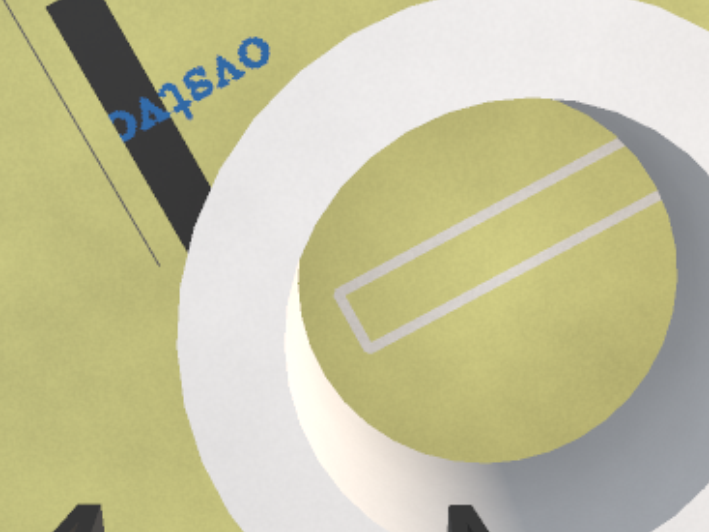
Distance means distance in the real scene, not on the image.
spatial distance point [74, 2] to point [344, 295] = 8 centimetres
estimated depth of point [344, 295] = 22 centimetres
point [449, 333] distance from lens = 22 centimetres
